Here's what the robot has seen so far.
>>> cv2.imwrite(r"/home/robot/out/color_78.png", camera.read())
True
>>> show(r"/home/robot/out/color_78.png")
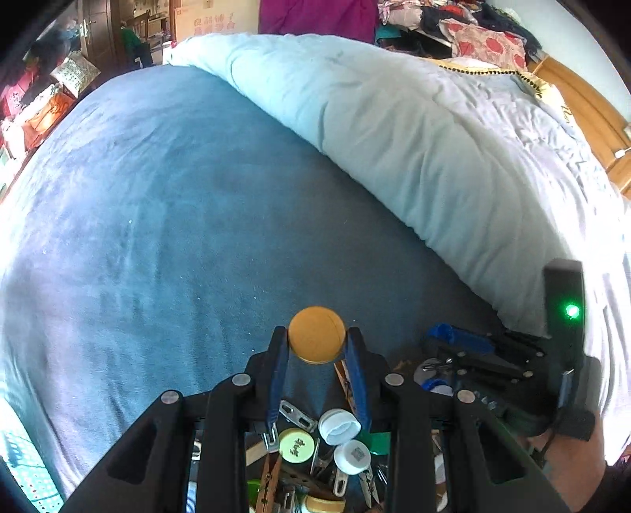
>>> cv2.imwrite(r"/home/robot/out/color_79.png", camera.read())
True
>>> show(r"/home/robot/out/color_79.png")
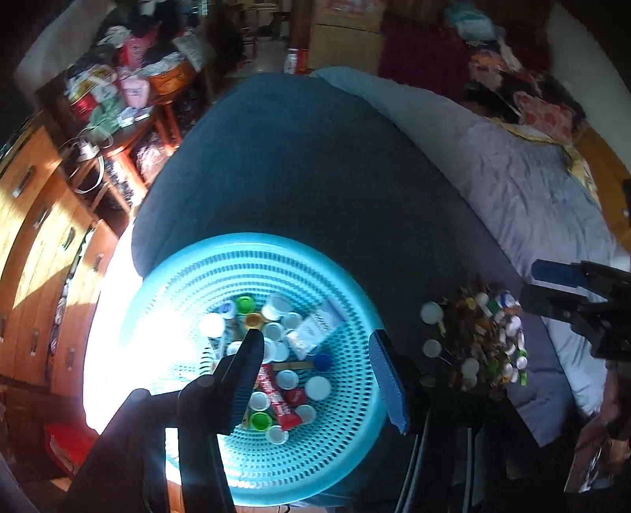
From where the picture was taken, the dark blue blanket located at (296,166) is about 22.8 inches away.
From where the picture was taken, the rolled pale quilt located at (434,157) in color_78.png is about 8.6 inches away.
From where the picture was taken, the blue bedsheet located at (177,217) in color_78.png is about 9.4 inches away.
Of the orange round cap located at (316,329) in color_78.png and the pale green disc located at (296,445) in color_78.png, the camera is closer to the orange round cap.
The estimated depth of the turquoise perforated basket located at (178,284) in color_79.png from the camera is 13.1 inches.
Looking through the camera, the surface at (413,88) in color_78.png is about 14.6 inches away.
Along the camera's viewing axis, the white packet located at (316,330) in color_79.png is 13.9 inches out.
